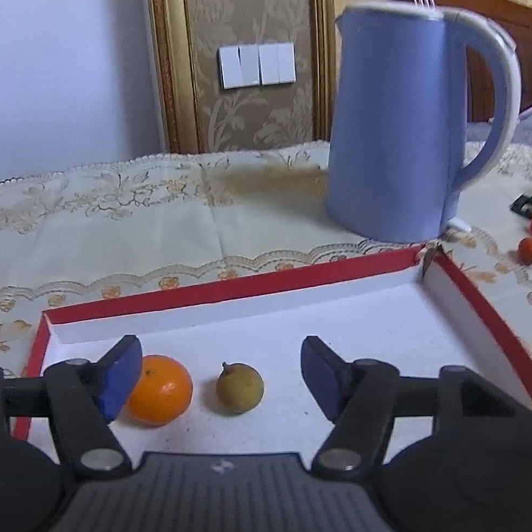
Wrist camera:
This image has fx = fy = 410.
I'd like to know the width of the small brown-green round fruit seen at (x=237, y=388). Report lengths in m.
approximately 0.029 m
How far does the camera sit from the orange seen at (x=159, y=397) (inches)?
approximately 8.7 in
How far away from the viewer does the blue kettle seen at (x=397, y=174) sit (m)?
approximately 0.357 m
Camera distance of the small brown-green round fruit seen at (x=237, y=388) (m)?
approximately 0.232 m
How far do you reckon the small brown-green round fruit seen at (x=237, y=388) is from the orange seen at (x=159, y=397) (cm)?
approximately 4.7 cm
